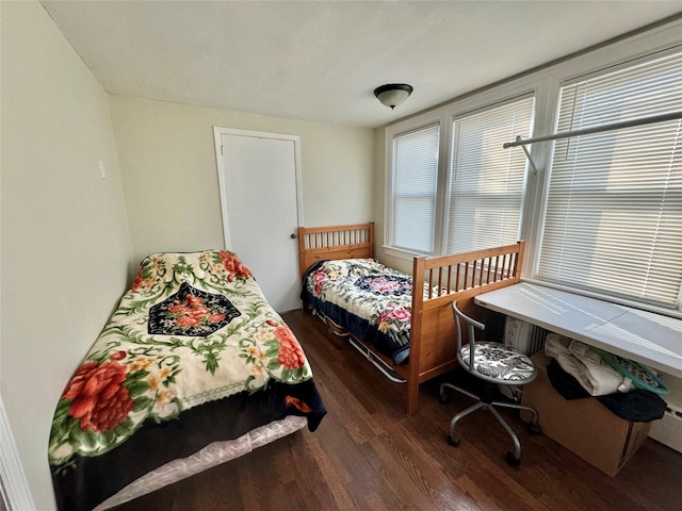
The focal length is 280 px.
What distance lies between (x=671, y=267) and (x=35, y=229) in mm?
2932

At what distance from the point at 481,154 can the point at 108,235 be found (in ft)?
9.43

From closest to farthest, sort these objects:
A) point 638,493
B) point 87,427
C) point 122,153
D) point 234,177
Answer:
point 87,427, point 638,493, point 122,153, point 234,177

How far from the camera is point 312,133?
10.2ft

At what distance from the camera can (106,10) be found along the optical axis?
1.26 metres

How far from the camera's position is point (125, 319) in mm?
1684

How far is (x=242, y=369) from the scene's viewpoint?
1.29 meters

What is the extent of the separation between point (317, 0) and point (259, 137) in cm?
175

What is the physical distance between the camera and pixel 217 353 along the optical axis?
135 cm

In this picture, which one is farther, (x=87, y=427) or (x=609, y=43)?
(x=609, y=43)

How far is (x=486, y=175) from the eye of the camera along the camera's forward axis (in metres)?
2.32

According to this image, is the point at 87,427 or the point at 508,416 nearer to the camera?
the point at 87,427

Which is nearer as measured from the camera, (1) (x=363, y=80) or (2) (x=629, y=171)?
(2) (x=629, y=171)

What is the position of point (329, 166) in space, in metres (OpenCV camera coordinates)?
(-0.13, -1.05, 3.26)

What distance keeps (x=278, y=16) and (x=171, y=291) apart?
1.95 metres

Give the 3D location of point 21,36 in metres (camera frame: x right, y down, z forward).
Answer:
(-1.24, -0.85, 1.07)

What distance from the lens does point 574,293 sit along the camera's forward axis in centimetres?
184

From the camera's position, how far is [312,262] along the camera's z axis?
330cm

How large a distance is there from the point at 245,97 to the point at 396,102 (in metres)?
1.26

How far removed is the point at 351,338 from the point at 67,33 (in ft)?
8.90

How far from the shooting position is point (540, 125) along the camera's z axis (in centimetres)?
191

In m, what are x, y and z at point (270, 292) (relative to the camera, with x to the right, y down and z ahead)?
(-0.81, 0.42, 3.17)

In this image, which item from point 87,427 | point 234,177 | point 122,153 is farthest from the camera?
point 234,177
